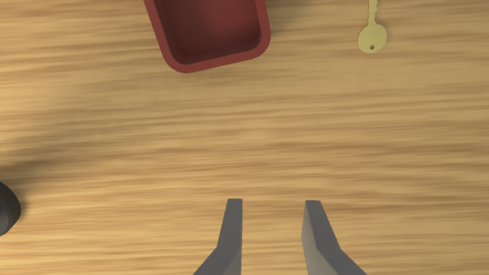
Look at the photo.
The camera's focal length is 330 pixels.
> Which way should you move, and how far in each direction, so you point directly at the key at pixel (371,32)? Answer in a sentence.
To line the gripper up with the key at pixel (371,32), it should move 10.5 centimeters right and 2.9 centimeters up.
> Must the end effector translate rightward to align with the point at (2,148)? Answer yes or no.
No.
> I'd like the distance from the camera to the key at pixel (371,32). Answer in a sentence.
The key at pixel (371,32) has a depth from the camera of 30.8 centimeters.
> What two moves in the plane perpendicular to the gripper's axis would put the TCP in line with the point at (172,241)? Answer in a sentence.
The end effector points straight at the point at (172,241) after shifting 11.1 centimeters left and 24.1 centimeters down.
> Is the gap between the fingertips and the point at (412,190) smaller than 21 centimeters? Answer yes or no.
No.
